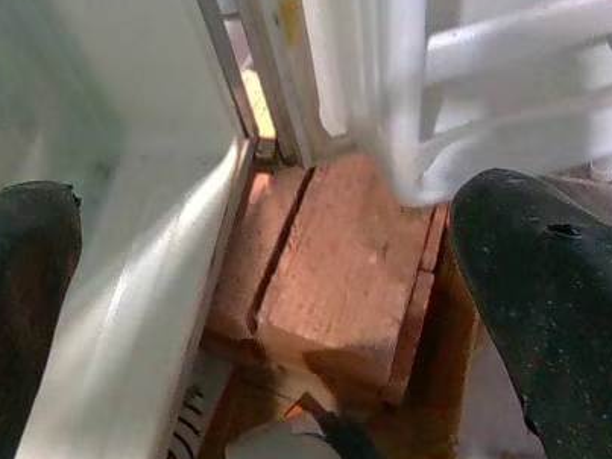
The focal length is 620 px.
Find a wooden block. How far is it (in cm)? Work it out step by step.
Position in the image: (339, 289)
Edges: (285, 250), (414, 285)
Apparent size = √((414 - 285)² + (285 - 250)²) = 134 px
Actual size ≈ 9.1 cm
Distance from the camera = focal length · actual size / apparent size = 620 · 9.1 / 134 = 42.1 cm
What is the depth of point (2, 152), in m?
0.328
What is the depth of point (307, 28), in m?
0.297
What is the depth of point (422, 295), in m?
0.469
